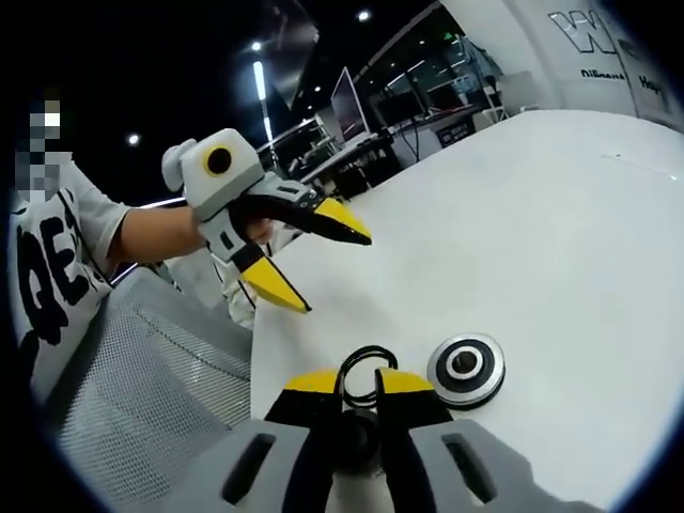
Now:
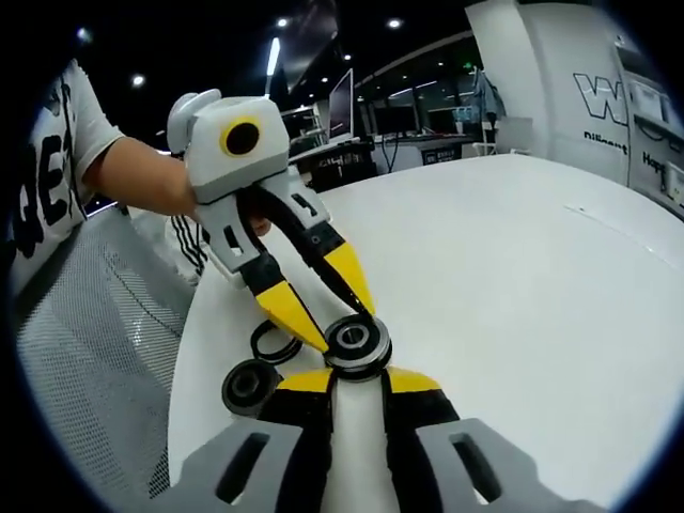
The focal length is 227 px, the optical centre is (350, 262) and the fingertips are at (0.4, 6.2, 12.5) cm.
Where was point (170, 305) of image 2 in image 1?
[229, 351]
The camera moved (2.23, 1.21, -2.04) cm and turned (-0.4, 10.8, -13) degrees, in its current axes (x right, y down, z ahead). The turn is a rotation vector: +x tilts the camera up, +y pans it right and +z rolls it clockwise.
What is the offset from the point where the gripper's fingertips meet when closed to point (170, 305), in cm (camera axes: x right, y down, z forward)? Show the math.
In image 1: (229, 351)
Lens distortion: too large to triangulate
Depth by eye ~ 21.8 cm
Right of the camera ~ -22.9 cm
Down from the camera ~ 5.4 cm
From the fingertips = (right, down, depth) - fingertips = (-22.9, 5.4, 21.8) - (0.4, 6.2, 12.5) = (-23.3, -0.8, 9.3) cm
Would the fingertips close on that exact spot? no
